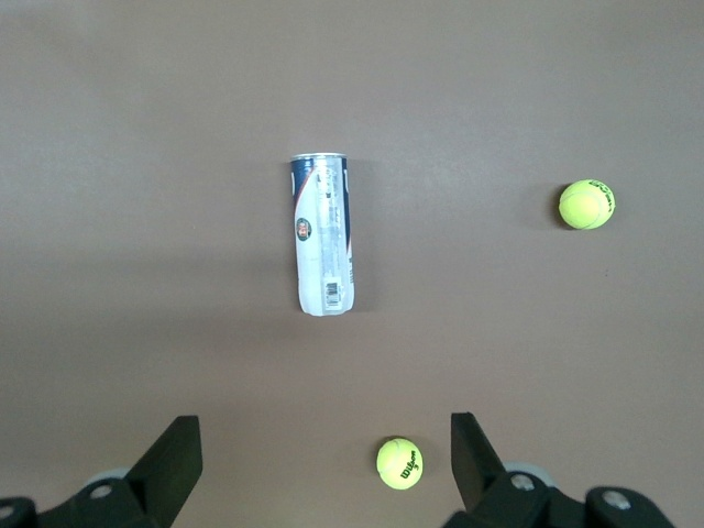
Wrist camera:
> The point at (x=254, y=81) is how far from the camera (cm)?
57.7 cm
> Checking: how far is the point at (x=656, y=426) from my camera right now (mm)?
647 mm
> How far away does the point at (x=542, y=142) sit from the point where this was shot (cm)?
58.6 cm
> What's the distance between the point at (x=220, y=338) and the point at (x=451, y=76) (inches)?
19.5 in
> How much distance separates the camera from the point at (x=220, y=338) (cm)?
63.0 cm
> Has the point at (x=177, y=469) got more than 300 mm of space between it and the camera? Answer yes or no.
No
